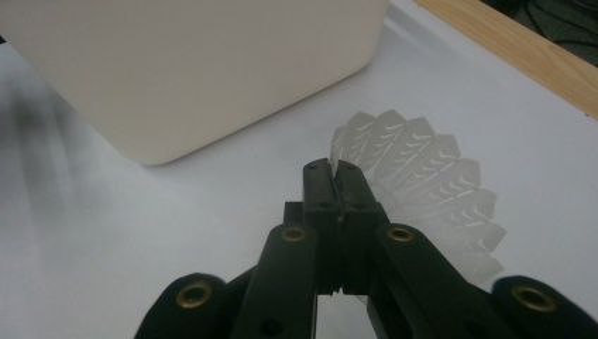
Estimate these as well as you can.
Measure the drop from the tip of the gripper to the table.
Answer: 10.9 cm
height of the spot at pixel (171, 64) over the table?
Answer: 9.3 cm
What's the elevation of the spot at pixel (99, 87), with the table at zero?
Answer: 9.4 cm
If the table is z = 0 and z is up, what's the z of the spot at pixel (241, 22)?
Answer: 10.2 cm
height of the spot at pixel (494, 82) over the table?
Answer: 0.0 cm
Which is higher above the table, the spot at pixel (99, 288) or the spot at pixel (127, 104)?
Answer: the spot at pixel (127, 104)
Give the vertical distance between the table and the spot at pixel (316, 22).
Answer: 8.2 cm
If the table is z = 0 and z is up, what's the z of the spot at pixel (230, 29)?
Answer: 10.1 cm
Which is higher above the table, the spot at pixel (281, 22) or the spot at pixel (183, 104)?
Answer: the spot at pixel (281, 22)
